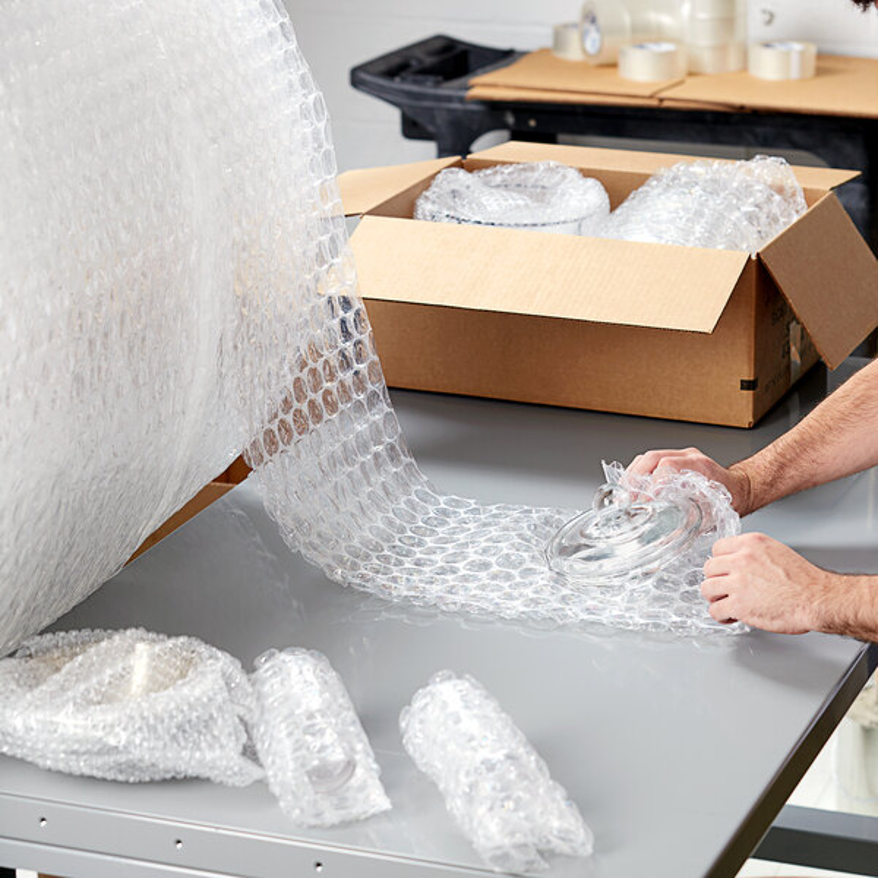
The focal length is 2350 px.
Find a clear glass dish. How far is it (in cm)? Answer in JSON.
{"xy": [624, 537], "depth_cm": 222.2}
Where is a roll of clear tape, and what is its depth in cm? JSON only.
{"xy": [782, 60], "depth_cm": 402.9}
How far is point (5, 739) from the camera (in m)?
1.959
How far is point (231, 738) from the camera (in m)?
1.946
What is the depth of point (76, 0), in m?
2.027
